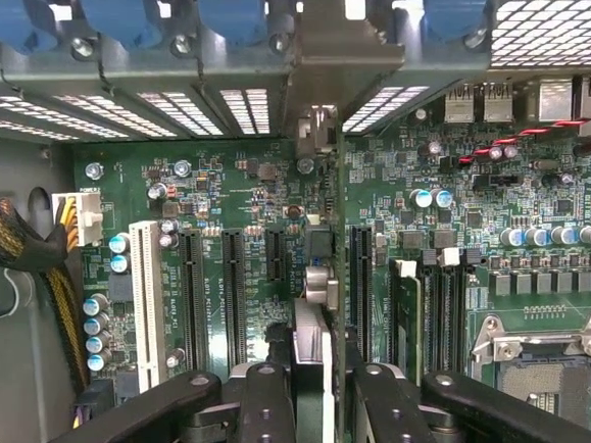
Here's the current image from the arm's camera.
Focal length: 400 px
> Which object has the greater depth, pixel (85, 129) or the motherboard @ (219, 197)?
motherboard @ (219, 197)
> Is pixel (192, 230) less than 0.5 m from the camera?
yes
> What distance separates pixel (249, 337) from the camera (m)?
0.200
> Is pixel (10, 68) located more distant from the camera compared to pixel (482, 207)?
no
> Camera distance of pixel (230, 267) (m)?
0.196
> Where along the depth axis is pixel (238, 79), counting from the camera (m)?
0.089
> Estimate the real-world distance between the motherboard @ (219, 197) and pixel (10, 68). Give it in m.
0.117
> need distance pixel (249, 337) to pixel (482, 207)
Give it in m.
0.132
